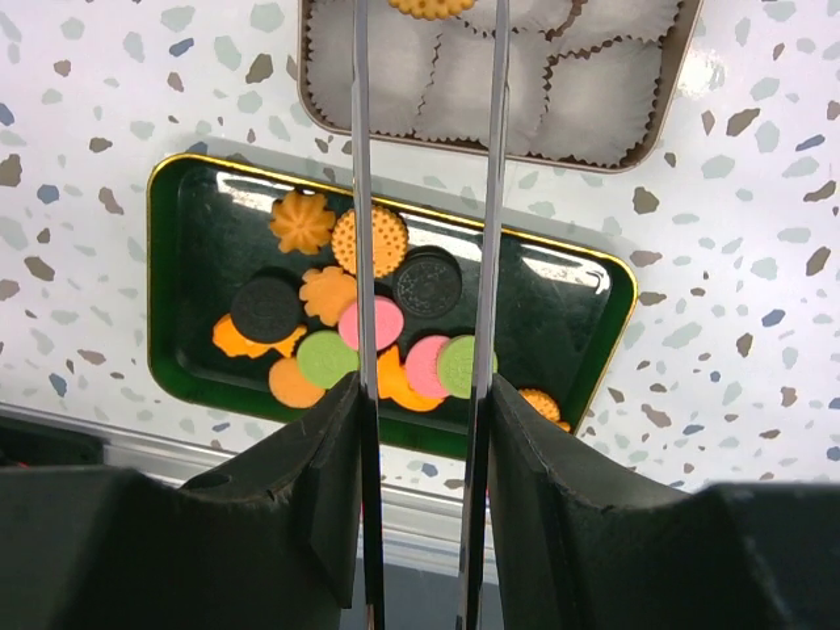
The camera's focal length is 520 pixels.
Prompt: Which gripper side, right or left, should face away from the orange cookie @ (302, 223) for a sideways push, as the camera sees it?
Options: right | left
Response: right

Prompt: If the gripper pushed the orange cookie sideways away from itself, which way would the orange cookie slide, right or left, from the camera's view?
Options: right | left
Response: left

